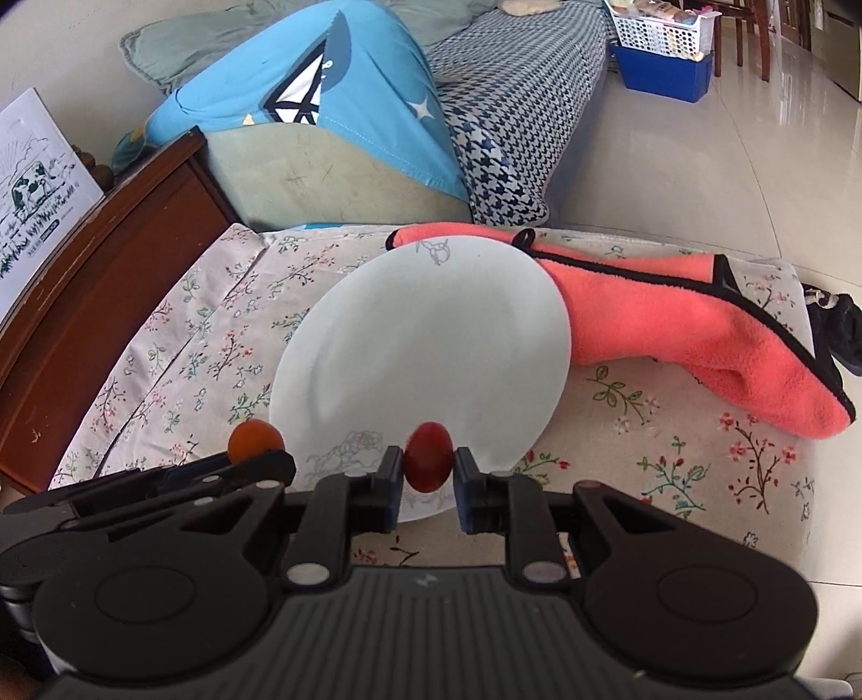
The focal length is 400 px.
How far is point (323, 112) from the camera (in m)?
0.309
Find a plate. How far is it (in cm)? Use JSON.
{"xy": [453, 331], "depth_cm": 26.0}
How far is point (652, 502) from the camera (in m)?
0.169
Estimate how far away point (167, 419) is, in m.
0.322
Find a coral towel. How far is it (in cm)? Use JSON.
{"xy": [680, 309], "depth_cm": 17.6}
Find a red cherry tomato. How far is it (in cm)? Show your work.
Pixel: (429, 453)
Opposite edges: (428, 422), (428, 492)
Size in pixels = 492 - 422 = 70 px
Real size ~ 2.5 cm
Depth = focal length * real size / size in pixels = 400 * 2.5 / 70 = 14.3 cm
